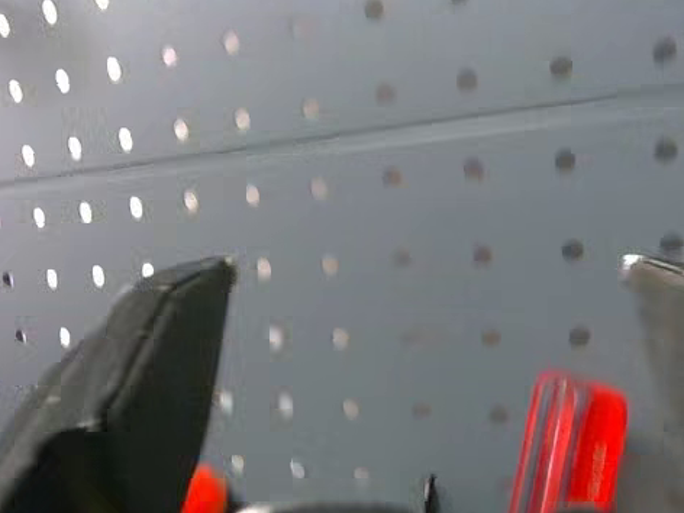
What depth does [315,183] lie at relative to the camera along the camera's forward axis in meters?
0.179

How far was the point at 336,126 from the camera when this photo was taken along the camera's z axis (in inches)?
6.82

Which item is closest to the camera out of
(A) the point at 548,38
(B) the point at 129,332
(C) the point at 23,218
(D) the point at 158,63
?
(B) the point at 129,332

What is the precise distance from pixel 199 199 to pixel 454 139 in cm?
9.0

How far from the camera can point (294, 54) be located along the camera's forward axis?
17.4 cm

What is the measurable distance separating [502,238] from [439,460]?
7.1cm

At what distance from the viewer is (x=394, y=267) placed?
0.570 ft

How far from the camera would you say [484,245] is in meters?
0.162

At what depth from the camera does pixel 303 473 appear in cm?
19.8

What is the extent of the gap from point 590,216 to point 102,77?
169 millimetres

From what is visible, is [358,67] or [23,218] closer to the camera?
[358,67]

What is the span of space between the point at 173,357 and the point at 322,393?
0.119 meters

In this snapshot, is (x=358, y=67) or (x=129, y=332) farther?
(x=358, y=67)

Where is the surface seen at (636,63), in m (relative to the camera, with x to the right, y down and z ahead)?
(0.075, -0.049, 0.138)

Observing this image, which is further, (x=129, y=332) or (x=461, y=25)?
(x=461, y=25)

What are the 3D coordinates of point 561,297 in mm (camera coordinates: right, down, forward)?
(61, 11, 155)

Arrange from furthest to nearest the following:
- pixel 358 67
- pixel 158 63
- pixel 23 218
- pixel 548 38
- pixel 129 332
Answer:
pixel 23 218
pixel 158 63
pixel 358 67
pixel 548 38
pixel 129 332

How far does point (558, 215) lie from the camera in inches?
5.99

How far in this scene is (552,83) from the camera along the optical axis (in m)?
0.147

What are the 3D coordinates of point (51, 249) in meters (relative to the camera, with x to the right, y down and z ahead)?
(-0.111, -0.003, 0.227)

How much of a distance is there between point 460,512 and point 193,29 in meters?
0.173

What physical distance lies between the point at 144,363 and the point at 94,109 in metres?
0.165

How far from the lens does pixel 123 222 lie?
0.211m
